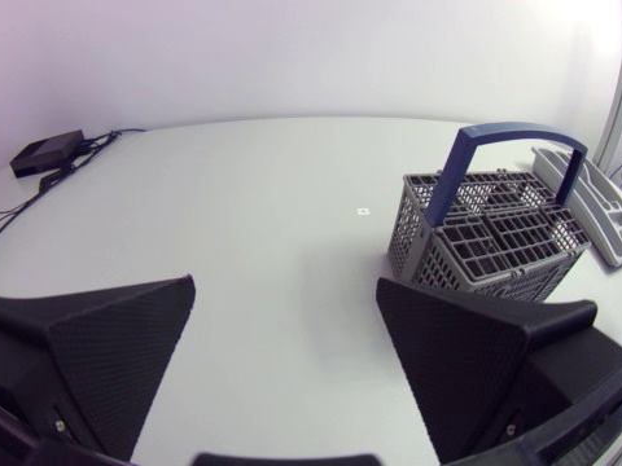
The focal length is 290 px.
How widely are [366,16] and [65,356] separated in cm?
74.6

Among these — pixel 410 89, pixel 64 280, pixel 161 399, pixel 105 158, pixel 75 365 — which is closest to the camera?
pixel 75 365

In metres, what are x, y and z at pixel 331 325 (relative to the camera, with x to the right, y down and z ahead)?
(0.022, 0.099, 0.304)

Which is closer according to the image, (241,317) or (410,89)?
(241,317)

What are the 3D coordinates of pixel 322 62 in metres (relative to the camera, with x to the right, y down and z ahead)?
(0.033, -0.404, 0.616)

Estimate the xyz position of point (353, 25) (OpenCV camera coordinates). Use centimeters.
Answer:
(10.9, -47.7, 55.2)

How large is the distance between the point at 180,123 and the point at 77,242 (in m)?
0.439

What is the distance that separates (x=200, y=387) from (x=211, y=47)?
0.669 metres

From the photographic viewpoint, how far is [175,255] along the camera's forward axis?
0.364 meters

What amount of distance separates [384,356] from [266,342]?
12.2 cm

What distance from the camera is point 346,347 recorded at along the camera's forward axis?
28.5 centimetres

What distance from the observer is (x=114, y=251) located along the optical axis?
1.180 ft

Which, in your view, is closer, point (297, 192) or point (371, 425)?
point (371, 425)

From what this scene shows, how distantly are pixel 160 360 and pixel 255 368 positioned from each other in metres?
0.211

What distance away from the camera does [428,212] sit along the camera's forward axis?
245 mm

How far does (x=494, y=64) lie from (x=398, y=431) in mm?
905

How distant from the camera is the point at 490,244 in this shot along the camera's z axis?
0.226 meters

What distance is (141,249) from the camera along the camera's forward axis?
0.368m

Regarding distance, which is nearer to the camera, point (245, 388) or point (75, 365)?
point (75, 365)

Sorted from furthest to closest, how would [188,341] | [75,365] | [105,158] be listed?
[105,158]
[188,341]
[75,365]

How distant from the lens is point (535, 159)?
54.6cm

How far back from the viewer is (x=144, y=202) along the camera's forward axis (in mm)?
444

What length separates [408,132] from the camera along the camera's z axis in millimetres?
656
